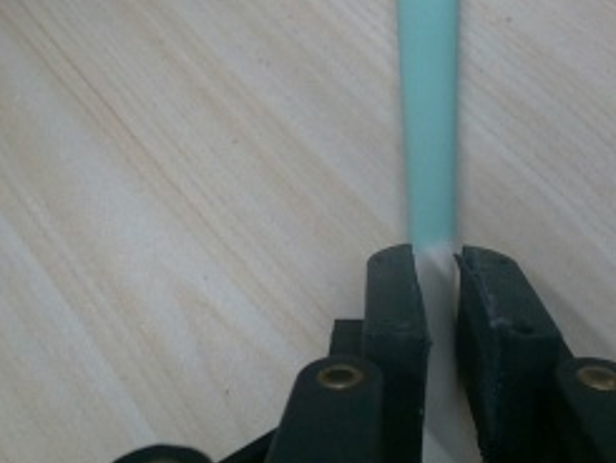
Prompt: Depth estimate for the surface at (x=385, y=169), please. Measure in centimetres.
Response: About 12.2 cm.

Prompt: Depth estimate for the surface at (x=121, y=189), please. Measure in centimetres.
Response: About 13.7 cm.

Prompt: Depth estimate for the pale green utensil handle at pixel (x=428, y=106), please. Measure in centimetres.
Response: About 11.3 cm.

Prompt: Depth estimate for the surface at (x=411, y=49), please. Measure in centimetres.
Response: About 11.7 cm.

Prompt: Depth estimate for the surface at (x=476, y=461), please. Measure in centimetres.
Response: About 8.9 cm.

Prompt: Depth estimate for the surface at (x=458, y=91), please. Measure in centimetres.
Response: About 12.0 cm.

